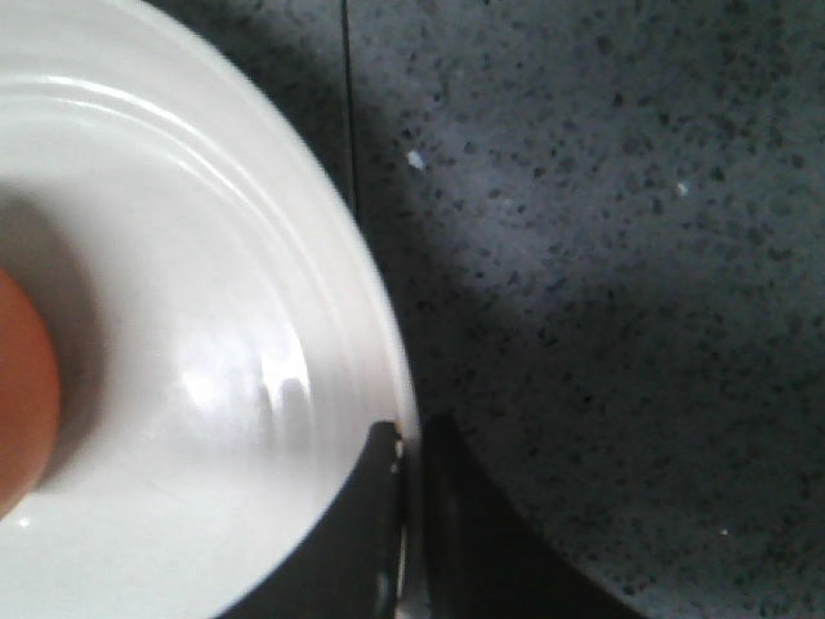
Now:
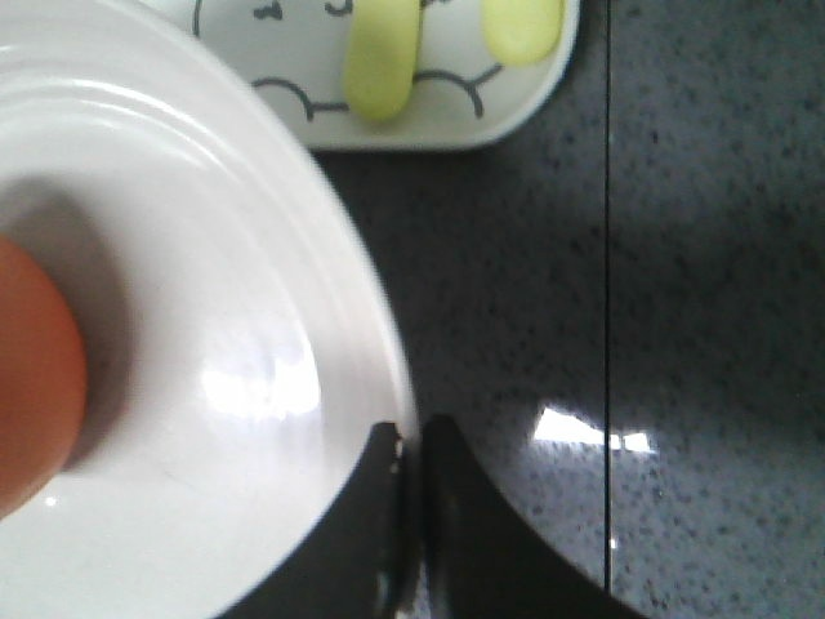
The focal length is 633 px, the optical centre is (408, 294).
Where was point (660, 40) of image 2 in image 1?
out of view
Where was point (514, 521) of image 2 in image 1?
on the gripper
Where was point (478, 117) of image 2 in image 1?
out of view
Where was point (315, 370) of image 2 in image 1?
moved
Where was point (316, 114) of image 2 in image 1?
out of view
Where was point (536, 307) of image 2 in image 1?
out of view
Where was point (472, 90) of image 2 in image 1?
out of view
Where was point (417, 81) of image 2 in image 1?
out of view
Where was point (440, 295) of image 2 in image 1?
out of view
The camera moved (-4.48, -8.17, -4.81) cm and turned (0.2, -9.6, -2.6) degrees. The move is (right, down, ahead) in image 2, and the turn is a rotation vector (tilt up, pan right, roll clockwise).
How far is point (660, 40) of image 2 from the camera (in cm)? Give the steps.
Same point in image 1: out of view, so can't triangulate
Depth ≈ 17.5 cm
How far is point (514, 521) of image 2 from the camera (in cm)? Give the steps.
Same point in image 1: it moves with the camera, so can't triangulate
Depth ≈ 7.9 cm
